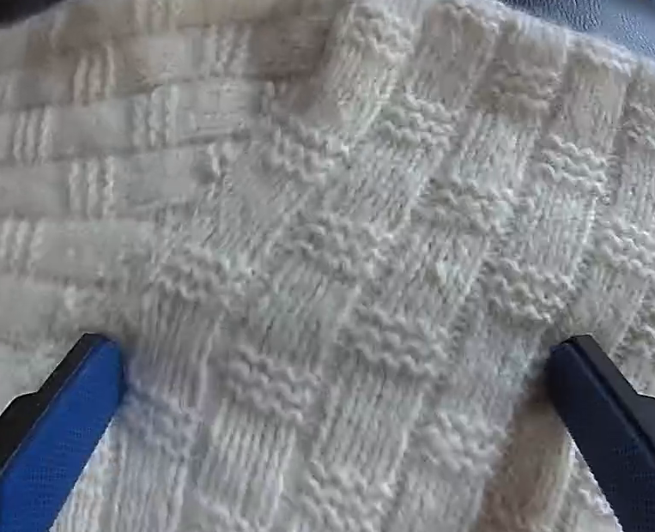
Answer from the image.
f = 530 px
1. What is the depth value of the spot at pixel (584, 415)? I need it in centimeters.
9.5 cm
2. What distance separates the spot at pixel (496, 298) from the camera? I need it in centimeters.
11.2 cm
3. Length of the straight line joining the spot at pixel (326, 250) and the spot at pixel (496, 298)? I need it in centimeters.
3.9 cm
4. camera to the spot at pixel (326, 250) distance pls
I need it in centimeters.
11.6 cm
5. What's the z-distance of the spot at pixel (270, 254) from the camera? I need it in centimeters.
11.7 cm
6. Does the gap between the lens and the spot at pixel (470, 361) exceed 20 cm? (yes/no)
no
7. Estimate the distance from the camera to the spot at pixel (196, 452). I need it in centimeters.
11.1 cm
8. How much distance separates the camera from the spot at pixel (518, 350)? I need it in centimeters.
11.1 cm
